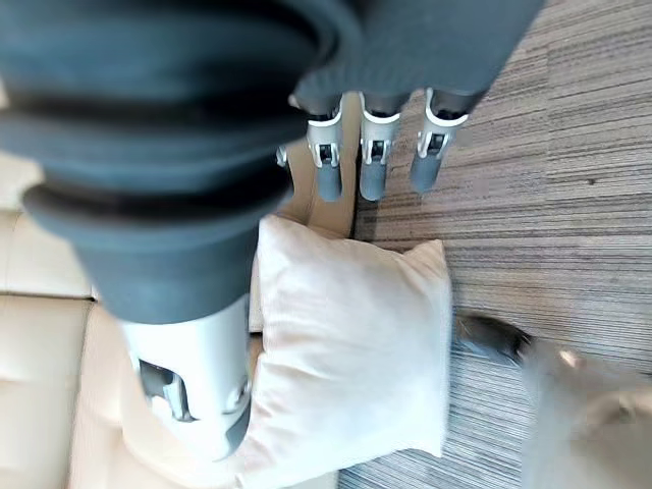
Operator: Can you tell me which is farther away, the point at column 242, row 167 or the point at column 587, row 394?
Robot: The point at column 587, row 394.
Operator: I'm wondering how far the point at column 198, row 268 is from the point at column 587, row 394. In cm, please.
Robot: Approx. 35.9cm.
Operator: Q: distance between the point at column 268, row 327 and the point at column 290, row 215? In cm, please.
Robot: Approx. 21.1cm.
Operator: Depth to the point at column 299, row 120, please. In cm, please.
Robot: Approx. 6.5cm.
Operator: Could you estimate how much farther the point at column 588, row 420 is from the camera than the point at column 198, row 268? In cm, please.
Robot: Approx. 18.2cm.
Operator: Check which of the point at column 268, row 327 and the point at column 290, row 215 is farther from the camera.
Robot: The point at column 290, row 215.
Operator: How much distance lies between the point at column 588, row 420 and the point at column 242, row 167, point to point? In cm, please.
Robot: Approx. 33.0cm.
